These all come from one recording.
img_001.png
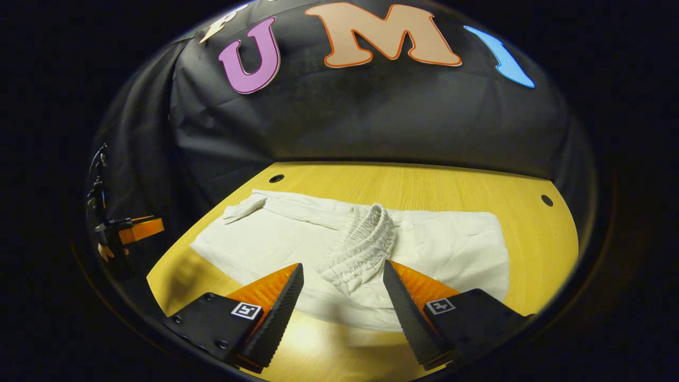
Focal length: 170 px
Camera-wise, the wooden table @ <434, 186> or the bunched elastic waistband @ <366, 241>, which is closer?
bunched elastic waistband
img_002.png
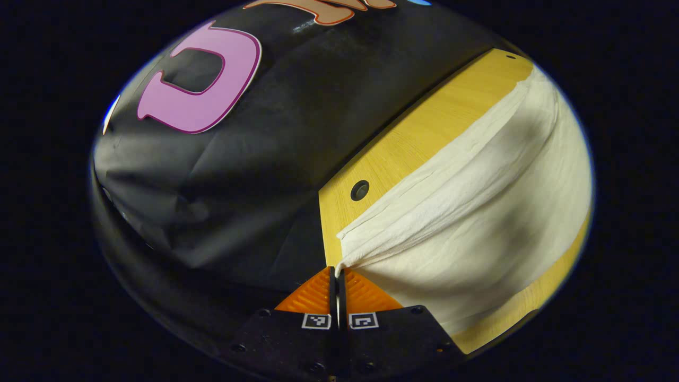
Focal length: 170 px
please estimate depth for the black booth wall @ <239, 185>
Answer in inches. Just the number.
13.3
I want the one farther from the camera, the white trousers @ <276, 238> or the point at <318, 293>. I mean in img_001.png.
white trousers @ <276, 238>
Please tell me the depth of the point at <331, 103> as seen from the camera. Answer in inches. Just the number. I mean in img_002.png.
11.5
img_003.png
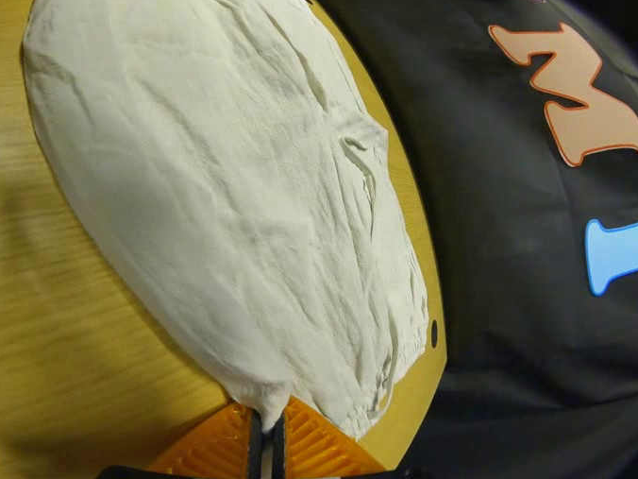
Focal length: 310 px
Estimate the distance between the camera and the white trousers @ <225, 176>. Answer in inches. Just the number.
5.1
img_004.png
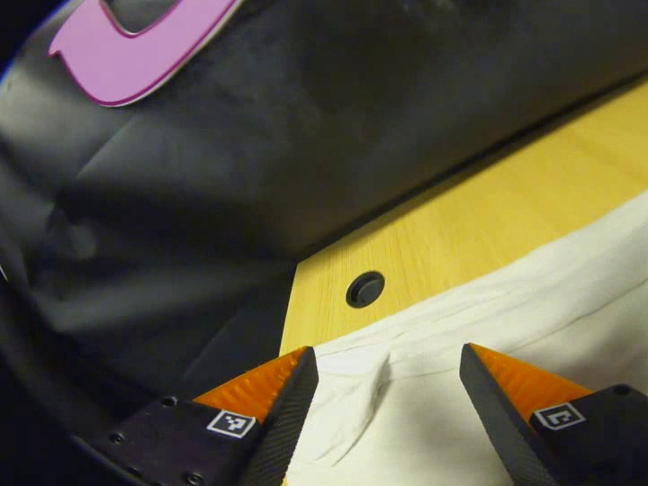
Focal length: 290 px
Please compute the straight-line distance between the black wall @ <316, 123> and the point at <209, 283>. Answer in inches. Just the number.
12.3
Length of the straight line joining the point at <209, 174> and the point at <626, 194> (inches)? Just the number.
17.0
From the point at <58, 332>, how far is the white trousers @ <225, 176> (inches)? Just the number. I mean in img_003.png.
3.9
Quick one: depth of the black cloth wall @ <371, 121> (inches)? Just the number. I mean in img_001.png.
16.6
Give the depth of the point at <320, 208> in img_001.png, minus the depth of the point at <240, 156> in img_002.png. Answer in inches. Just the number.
3.2
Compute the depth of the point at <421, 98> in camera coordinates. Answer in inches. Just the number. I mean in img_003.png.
23.6
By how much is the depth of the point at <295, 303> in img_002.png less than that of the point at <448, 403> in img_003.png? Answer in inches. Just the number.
22.3
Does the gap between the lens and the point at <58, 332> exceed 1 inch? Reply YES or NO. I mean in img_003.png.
YES
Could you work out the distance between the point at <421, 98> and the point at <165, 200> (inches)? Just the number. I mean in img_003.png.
26.8
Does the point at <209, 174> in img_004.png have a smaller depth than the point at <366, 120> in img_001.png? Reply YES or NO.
YES
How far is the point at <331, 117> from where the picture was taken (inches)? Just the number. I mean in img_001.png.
17.6
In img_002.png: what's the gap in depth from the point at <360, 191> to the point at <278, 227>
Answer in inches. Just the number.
3.6
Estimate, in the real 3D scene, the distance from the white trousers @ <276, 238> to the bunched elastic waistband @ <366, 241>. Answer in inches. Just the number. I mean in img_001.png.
7.9
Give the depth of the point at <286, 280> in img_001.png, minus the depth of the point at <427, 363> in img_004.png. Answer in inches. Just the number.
-3.2
